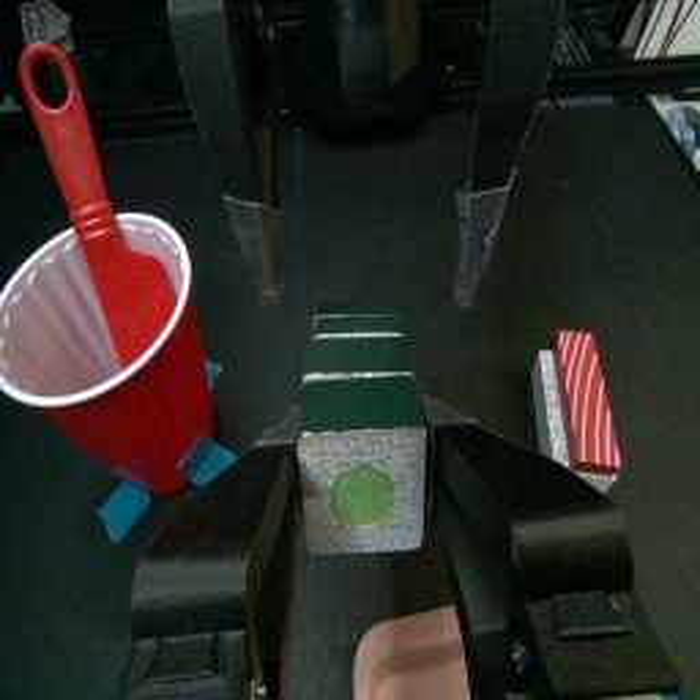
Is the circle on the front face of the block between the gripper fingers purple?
No, it is green.
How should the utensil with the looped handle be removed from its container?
Grip it by the handle and lift it gently upward so that the container does not tip.
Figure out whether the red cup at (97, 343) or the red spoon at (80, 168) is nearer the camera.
The red spoon
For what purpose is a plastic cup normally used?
Holding drinks
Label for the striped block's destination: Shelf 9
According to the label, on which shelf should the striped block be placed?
Shelf 9
